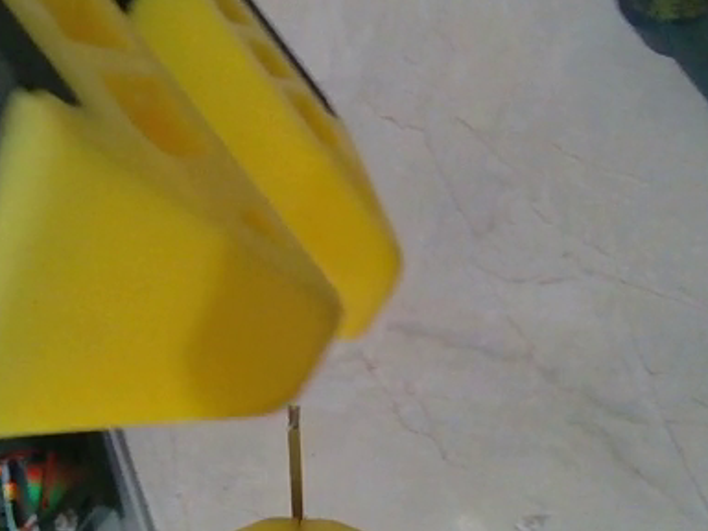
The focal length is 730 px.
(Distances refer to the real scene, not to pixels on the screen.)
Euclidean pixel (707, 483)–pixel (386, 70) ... 0.22 metres
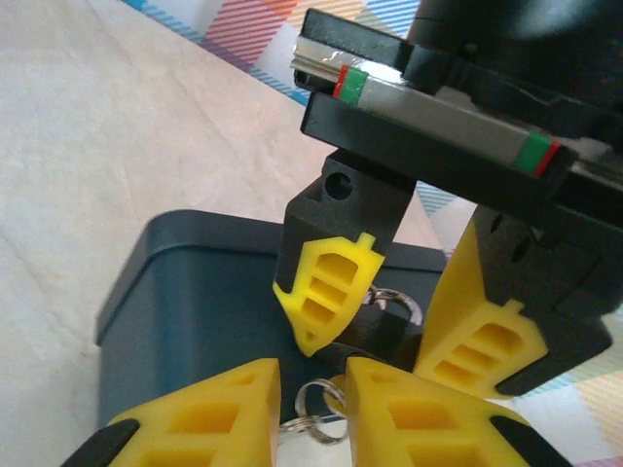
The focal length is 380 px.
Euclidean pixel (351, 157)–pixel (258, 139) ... 0.42 metres
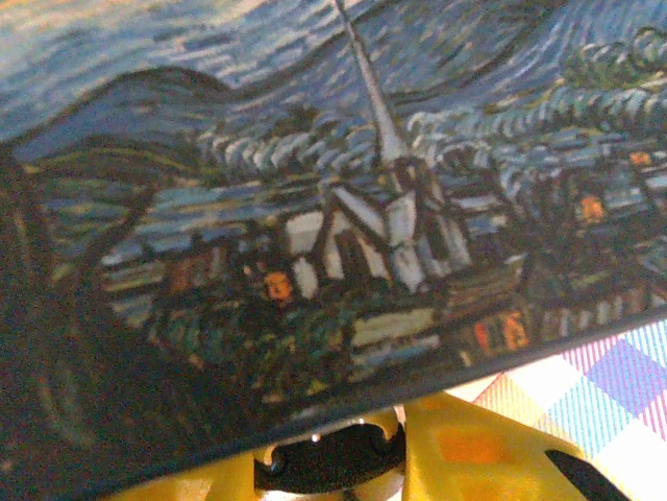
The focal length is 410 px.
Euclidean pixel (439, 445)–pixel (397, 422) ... 0.01 metres
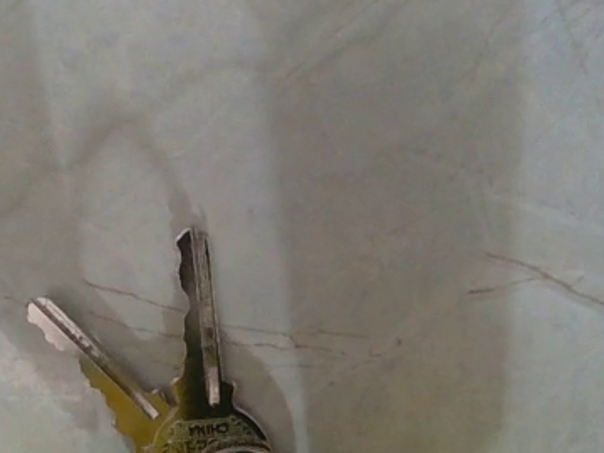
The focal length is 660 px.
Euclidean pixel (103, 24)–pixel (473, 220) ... 0.05 metres
